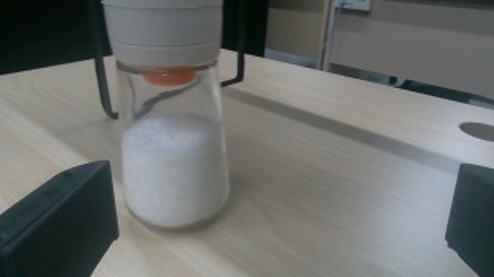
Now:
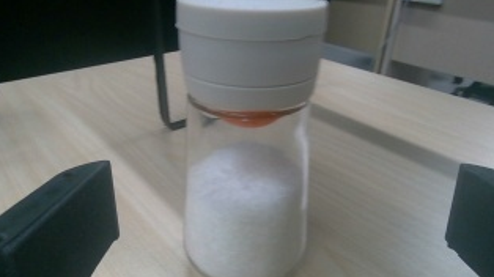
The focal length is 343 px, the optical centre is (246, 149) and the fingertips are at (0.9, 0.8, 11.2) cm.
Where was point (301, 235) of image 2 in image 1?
[223, 180]
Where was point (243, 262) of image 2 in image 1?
[173, 201]
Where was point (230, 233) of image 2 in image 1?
[159, 176]
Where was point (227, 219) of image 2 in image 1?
[155, 164]
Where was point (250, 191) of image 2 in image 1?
[174, 139]
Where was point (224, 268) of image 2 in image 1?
[157, 209]
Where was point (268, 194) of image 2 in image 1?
[189, 140]
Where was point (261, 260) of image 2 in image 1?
[189, 199]
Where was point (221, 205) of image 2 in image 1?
[150, 152]
